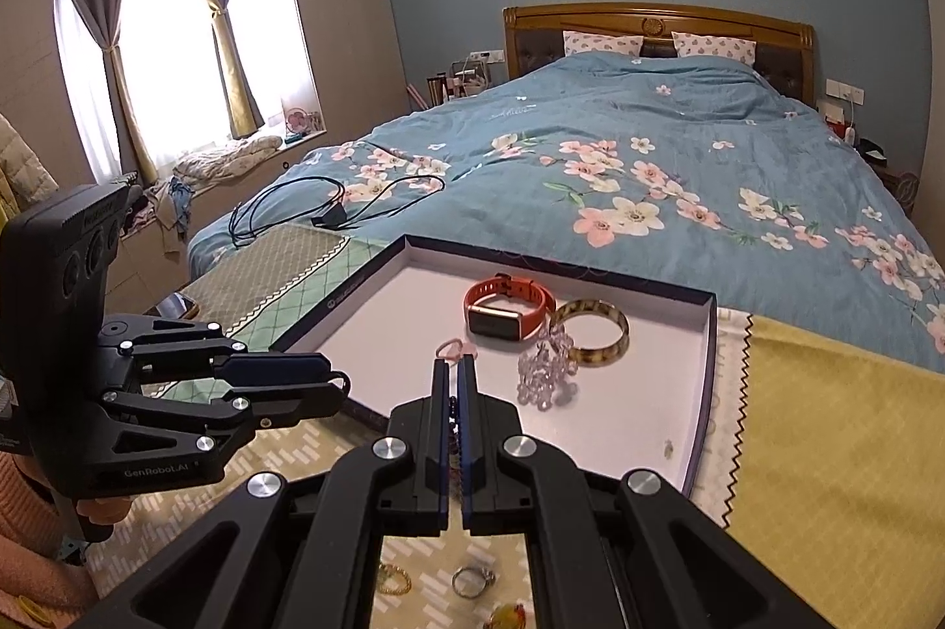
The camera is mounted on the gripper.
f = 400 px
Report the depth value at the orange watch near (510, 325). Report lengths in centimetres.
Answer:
29 cm
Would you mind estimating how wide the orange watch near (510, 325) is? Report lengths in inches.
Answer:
3 in
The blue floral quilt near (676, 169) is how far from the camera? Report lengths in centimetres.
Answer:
73 cm
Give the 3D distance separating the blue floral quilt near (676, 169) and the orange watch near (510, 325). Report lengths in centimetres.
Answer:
66 cm
